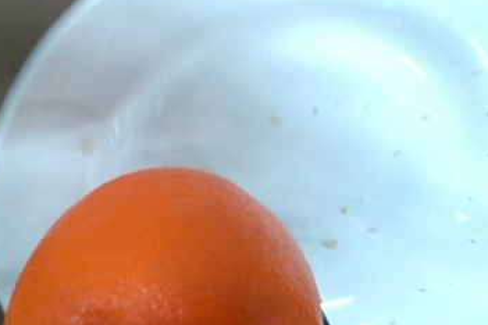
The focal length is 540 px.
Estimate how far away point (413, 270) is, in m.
0.235
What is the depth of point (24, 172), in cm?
17.7
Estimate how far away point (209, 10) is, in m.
0.167
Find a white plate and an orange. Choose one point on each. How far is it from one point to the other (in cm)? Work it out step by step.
White plate: at (366, 54), depth: about 19.2 cm
Orange: at (163, 321), depth: about 10.4 cm
Gap in the image plane: about 9.0 cm
Depth gap = 19.2 - 10.4 = 8.8 cm
Straight-line distance = sqrt(gap in the image plane^2 + depth gap^2) = sqrt(9.0^2 + 8.8^2) = 12.6 cm
